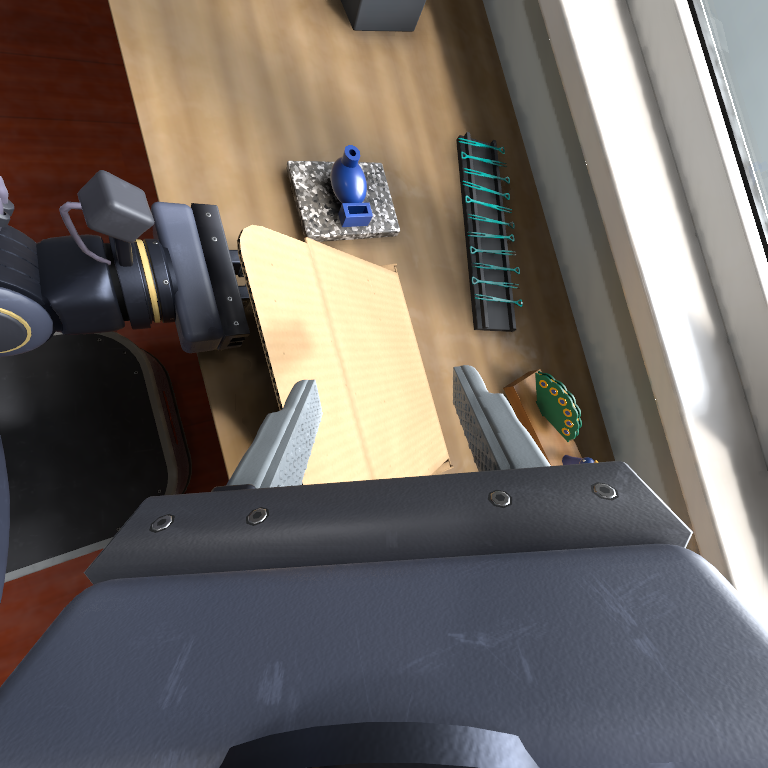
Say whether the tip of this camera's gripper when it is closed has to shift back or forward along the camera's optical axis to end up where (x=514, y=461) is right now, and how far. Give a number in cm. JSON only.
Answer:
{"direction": "back", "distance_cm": 6.9}

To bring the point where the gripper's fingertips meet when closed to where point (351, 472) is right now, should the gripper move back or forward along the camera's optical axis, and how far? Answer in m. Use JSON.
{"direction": "forward", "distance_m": 0.061}

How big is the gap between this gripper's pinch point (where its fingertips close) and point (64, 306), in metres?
0.217

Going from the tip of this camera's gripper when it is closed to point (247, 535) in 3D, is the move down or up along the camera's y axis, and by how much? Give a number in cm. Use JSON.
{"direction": "down", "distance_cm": 2.7}

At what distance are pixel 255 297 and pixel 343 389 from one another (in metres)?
0.085

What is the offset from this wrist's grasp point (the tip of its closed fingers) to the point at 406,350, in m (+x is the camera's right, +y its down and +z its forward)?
(0.023, -0.038, 0.183)

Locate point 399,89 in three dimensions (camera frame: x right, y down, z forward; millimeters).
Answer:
(23, -443, 503)

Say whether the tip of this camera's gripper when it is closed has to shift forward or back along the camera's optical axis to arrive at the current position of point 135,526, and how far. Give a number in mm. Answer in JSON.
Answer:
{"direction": "back", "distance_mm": 93}

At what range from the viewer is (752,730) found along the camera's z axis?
36 mm

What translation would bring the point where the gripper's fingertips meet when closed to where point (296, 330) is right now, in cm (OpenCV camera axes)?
(-5.7, -3.8, 5.0)

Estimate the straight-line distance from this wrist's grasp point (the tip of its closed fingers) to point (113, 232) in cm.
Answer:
17.6

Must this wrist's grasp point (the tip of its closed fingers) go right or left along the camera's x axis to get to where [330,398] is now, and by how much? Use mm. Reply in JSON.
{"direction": "left", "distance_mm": 37}

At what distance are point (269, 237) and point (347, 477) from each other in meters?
0.163

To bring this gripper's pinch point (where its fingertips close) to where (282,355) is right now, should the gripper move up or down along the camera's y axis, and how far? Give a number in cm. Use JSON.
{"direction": "up", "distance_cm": 2.0}

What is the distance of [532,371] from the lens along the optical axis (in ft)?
1.680

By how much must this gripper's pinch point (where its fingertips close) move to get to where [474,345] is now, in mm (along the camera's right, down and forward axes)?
(133, -60, 329)

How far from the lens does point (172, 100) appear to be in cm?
38.5

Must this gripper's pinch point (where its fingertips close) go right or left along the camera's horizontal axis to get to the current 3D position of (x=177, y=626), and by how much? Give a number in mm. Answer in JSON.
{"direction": "left", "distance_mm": 32}

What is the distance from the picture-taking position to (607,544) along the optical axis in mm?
59

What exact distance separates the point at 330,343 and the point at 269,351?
5.8 centimetres
